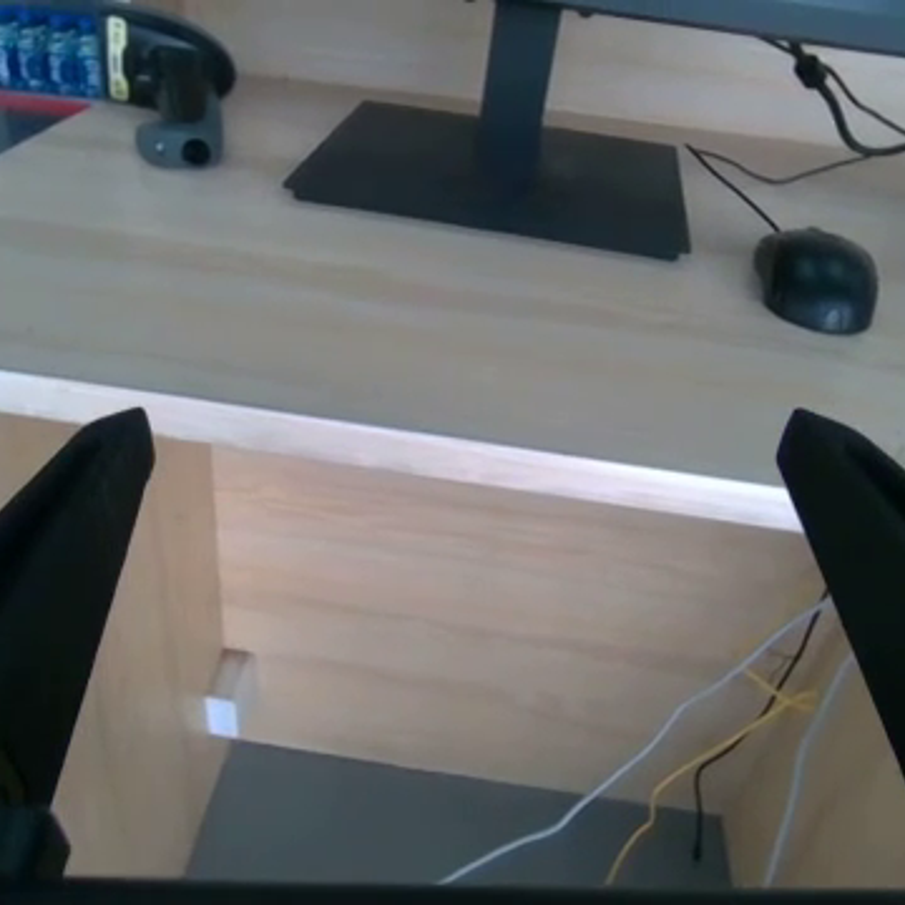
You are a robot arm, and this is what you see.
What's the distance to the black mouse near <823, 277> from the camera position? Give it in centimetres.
Approximately 37.0cm.
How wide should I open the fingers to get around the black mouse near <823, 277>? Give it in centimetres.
Approximately 5.6cm.
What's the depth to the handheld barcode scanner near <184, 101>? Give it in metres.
Approximately 0.465m.
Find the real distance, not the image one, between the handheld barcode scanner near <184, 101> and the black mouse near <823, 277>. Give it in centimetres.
Approximately 35.6cm.
